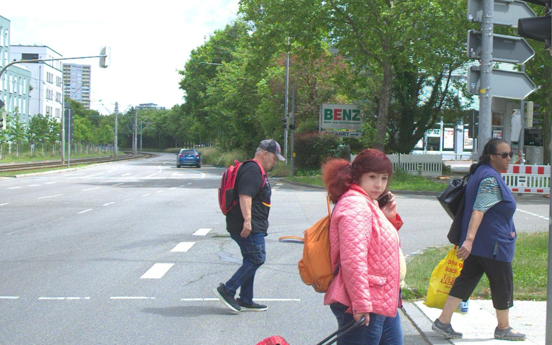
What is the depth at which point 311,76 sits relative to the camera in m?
59.5

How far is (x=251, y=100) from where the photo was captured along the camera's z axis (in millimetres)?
69699

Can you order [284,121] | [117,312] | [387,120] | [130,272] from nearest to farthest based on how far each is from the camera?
[117,312], [130,272], [387,120], [284,121]

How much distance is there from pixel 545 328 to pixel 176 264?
5.99 m

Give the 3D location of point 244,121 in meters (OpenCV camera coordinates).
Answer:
(-2.14, -3.45, 75.16)

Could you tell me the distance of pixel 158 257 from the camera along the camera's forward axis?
14.9m

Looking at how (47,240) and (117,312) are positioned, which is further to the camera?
(47,240)

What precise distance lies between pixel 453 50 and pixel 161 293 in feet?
117

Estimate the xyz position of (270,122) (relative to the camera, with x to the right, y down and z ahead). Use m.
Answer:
(-0.35, -2.92, 64.82)

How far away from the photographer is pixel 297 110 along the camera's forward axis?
58.4 metres

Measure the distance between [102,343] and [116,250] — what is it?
7175 millimetres

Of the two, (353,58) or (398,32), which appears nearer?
(398,32)

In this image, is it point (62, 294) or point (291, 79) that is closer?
point (62, 294)

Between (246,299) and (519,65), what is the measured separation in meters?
6.04

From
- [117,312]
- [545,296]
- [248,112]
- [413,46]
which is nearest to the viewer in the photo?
[117,312]

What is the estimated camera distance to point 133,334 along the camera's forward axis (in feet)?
30.2

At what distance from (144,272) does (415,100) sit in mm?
40741

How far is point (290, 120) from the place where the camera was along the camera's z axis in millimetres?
59113

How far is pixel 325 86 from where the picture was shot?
192ft

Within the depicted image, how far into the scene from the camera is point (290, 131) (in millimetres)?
59199

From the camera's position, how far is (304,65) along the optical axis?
58.5 metres

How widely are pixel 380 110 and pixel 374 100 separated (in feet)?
4.18

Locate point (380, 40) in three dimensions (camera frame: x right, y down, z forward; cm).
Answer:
(504, -630, 5329)
